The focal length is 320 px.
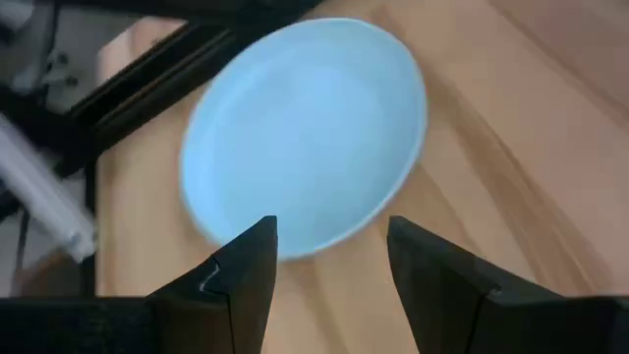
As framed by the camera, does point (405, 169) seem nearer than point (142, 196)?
Yes

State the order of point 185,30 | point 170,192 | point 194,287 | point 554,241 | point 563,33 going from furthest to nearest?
1. point 185,30
2. point 170,192
3. point 563,33
4. point 554,241
5. point 194,287

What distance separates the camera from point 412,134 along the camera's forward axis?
0.618 ft

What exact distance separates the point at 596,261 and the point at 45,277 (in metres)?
0.417

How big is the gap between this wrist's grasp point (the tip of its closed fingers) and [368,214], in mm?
75

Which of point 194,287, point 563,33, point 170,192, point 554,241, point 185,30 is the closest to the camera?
point 194,287

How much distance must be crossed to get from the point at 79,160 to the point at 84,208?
57 mm

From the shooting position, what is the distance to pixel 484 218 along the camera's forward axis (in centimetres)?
16.9

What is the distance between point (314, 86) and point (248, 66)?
0.217 feet

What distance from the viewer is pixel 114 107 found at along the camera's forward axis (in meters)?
0.339

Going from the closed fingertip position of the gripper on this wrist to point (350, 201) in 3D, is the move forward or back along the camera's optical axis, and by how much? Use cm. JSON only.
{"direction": "forward", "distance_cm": 8.7}

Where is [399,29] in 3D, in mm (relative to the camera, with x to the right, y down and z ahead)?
(65, -110, 239)

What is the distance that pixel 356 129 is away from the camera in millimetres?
218

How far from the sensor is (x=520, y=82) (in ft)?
0.617

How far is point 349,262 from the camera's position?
0.622 feet

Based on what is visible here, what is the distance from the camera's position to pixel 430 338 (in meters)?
0.077

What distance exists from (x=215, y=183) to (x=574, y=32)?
25.2 cm

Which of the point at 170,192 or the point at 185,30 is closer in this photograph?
the point at 170,192

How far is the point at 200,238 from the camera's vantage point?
0.241 meters

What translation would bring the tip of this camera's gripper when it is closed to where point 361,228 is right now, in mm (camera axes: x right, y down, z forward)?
(18, 14, 85)

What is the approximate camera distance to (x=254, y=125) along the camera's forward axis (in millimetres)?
257

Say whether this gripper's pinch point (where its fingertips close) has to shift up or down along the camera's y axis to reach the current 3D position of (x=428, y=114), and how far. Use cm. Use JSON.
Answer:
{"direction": "up", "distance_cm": 5.8}

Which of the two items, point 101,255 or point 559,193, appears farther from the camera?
point 101,255

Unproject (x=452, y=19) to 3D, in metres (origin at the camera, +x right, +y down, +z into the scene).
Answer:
(0.099, -0.111, 0.224)

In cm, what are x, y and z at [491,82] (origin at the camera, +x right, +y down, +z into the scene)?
(11.1, -5.8, 19.5)

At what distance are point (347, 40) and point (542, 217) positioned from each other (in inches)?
6.66

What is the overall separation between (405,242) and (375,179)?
0.349 ft
